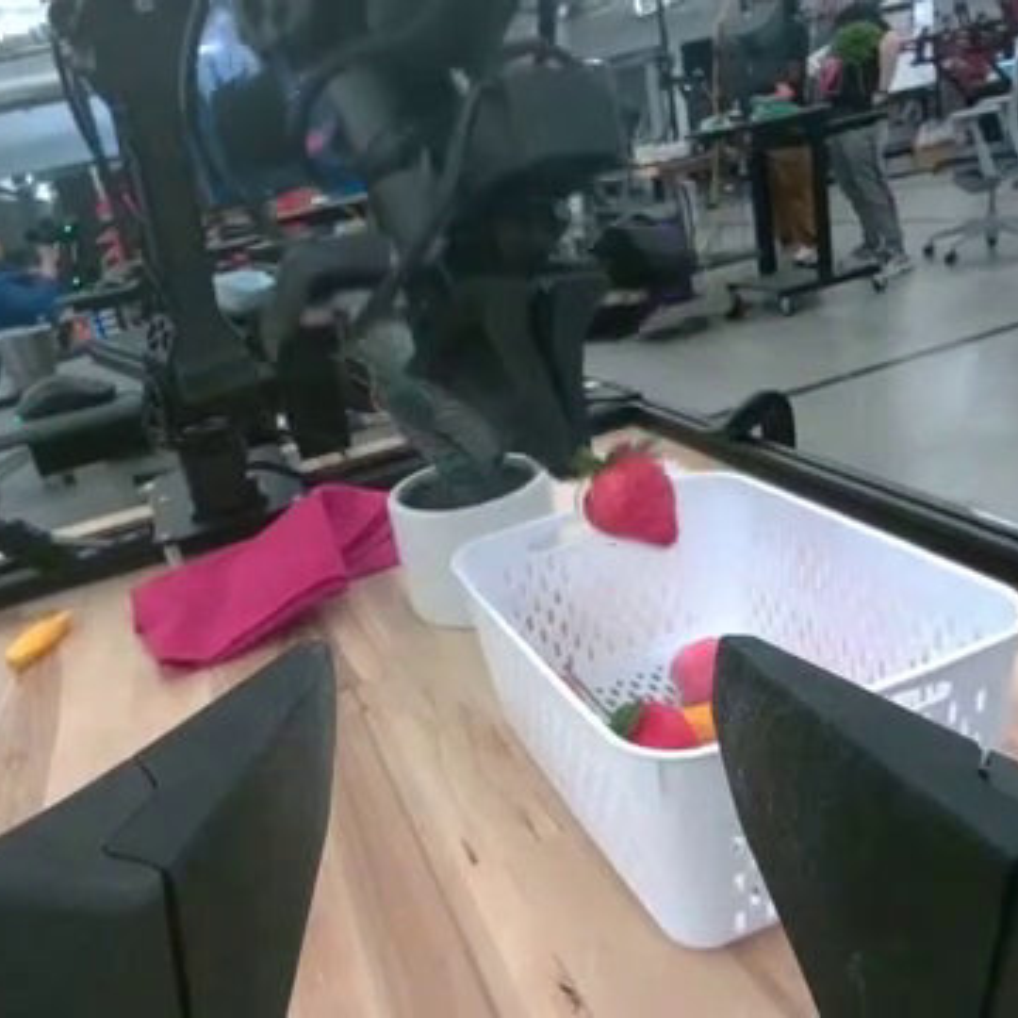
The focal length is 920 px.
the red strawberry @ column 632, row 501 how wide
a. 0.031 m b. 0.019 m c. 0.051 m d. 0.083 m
a
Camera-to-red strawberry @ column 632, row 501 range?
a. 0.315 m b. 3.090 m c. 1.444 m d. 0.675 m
a
